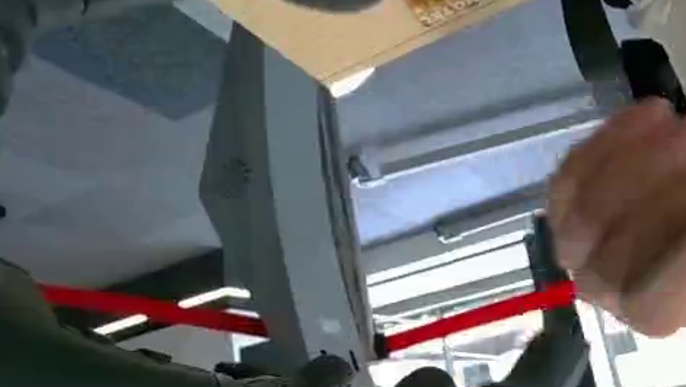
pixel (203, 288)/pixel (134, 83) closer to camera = Pixel (134, 83)
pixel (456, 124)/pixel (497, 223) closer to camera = Pixel (456, 124)
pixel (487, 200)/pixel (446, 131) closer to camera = Pixel (446, 131)
